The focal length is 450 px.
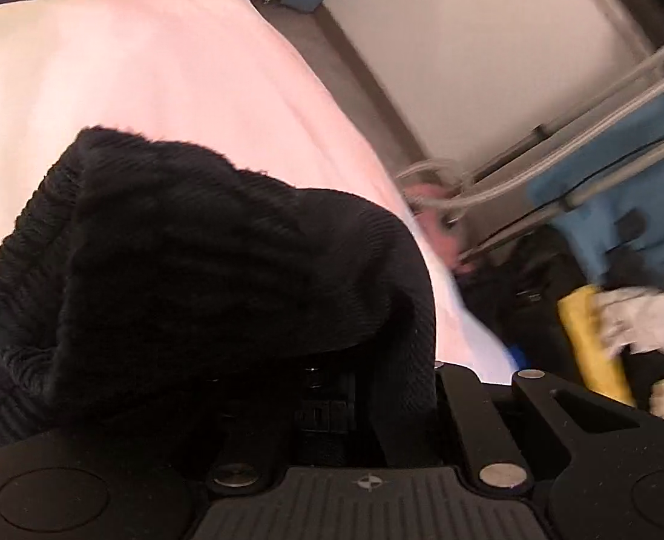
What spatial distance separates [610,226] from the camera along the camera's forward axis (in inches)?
40.80

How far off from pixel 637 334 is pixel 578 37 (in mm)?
772

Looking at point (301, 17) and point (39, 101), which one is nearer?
point (39, 101)

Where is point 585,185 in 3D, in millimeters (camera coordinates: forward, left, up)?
(809, -513, 167)

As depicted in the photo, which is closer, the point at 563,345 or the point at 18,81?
the point at 18,81

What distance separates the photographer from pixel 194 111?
0.273 m

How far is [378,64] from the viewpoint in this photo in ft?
4.483

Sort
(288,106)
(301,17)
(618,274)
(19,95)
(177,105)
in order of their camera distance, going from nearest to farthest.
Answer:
(19,95) < (177,105) < (288,106) < (618,274) < (301,17)

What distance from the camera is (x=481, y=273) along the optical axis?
1004mm

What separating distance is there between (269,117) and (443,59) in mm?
1119

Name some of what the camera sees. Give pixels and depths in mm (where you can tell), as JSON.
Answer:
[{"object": "white bed sheet", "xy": [134, 72], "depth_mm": 255}, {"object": "white wall", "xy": [467, 11], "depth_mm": 1109}, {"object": "dark garment", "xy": [207, 266]}]

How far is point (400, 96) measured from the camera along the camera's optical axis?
4.478ft

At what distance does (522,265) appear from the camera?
89.5 centimetres

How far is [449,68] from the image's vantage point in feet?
4.015

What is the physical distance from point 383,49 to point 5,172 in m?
1.358

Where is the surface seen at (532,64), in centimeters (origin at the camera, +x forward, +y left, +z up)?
(106.3, -54.4, 55.8)

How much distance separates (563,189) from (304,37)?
0.988 meters

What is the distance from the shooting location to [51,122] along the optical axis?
213 millimetres
